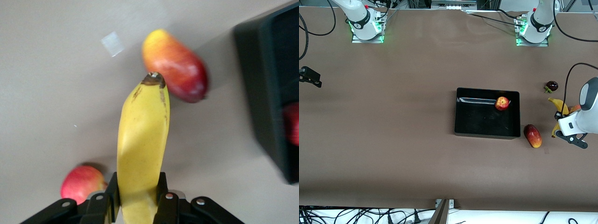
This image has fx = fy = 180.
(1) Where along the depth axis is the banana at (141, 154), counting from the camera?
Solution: 121 millimeters.
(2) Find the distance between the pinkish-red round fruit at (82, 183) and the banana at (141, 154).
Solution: 250 millimeters.
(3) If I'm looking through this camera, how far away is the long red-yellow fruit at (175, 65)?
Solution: 235 millimeters.
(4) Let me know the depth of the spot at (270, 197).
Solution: 412 millimeters.
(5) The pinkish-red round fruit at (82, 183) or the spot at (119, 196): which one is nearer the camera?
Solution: The spot at (119, 196).
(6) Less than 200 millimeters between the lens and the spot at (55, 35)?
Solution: No.
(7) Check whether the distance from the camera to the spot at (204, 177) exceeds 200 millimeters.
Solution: Yes.
